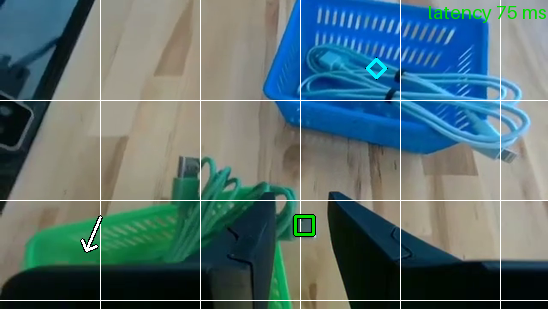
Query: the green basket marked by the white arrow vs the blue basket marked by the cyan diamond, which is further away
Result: The blue basket.
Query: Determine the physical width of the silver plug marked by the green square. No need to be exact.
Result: ~13 mm.
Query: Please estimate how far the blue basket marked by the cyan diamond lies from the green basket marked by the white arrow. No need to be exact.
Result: ~269 mm.
